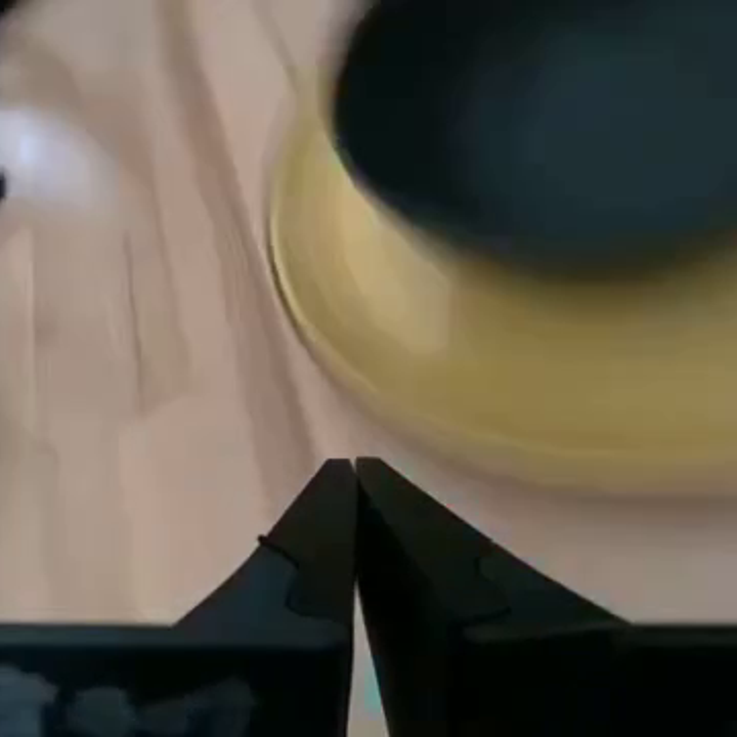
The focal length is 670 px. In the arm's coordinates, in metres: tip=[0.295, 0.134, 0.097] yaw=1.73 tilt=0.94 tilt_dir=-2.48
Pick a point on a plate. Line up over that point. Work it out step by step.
Plate: pixel (488, 389)
Spot straight below the gripper: (528, 564)
Offset right in the image: about -0.002 m
Offset up in the image: about 0.052 m
Image right, in the arm's axes = (cos(yaw), sin(yaw)) = (cos(1.73), sin(1.73)) = (-0.159, 0.987)
Image up, in the arm's axes = (-sin(yaw), cos(yaw)) = (-0.987, -0.159)
Move = offset right * image right + offset up * image up = -0.002 * (-0.159, 0.987) + 0.052 * (-0.987, -0.159) = (-0.051, -0.010) m
Goal = tip + move = (0.295, 0.134) + (-0.051, -0.010) = (0.244, 0.124) m
Length of the move = sqrt((-0.051)^2 + (-0.010)^2) = 0.052 m
Lined up before moving (within 0.02 m)? 0.052 >= 0.02, so no
